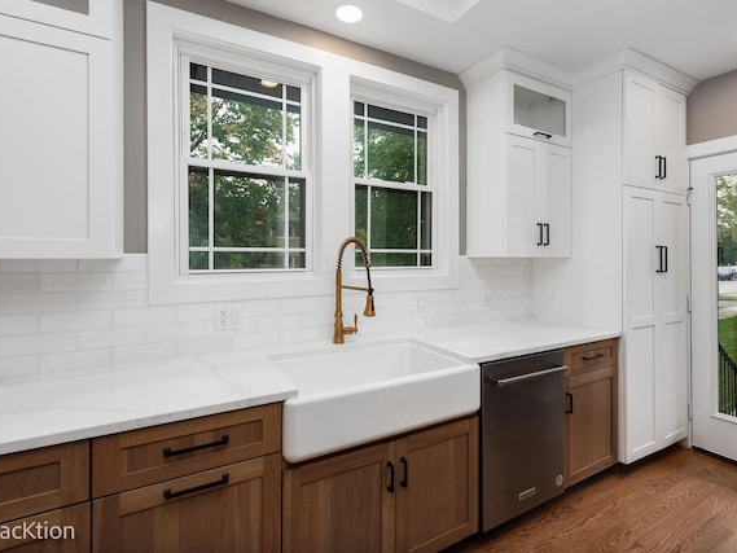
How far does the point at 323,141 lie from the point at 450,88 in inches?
41.4

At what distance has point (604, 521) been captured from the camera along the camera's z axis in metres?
2.06

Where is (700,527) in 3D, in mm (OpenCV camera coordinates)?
(1734, 1312, 1999)

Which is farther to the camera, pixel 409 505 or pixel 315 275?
pixel 315 275

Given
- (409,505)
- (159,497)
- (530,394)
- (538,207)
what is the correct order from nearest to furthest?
(159,497) → (409,505) → (530,394) → (538,207)

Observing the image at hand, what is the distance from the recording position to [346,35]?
220 centimetres

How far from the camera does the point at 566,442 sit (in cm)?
220

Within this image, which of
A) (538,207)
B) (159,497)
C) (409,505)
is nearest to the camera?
(159,497)

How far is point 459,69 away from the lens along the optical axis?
258 cm

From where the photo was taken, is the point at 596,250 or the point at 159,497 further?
the point at 596,250

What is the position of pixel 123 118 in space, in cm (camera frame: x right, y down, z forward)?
(-106, -69, 171)

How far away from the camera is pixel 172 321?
183cm

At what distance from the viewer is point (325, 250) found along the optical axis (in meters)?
2.17

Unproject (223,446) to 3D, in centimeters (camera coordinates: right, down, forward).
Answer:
(-48, 56, 130)

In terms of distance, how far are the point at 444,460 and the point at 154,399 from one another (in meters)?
1.22

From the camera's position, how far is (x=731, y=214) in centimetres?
262

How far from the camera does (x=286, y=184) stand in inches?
85.5

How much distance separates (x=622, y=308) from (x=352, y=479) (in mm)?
1983

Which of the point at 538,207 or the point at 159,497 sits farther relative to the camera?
the point at 538,207

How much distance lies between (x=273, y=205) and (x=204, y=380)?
3.34 feet

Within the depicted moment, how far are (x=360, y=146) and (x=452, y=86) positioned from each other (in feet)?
2.66

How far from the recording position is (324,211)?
2.16 m

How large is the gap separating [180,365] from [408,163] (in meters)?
1.82
